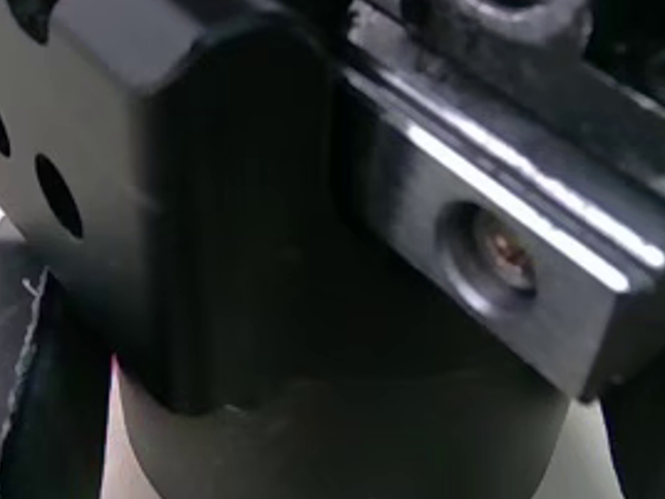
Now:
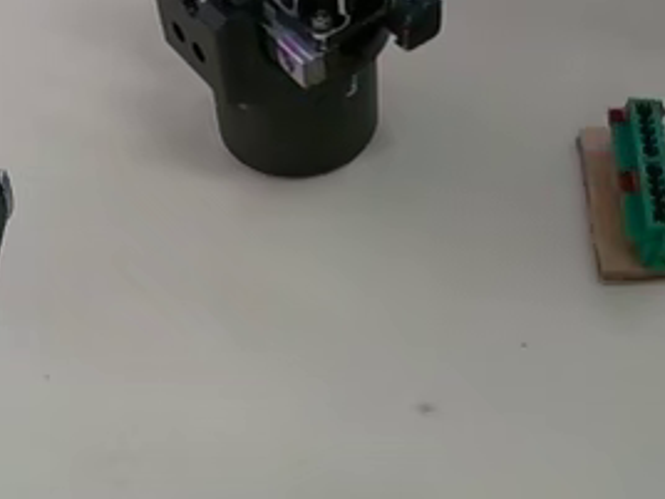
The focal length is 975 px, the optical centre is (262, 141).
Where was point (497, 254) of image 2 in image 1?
out of view
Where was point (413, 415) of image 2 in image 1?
out of view
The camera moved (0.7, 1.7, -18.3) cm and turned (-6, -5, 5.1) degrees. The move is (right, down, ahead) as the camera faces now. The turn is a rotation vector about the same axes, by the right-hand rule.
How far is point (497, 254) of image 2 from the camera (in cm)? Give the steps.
In image 1: out of view, so can't triangulate
Estimated depth ≈ 24.3 cm
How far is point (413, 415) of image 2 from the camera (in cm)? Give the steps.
In image 1: out of view, so can't triangulate
Estimated depth ≈ 21.6 cm
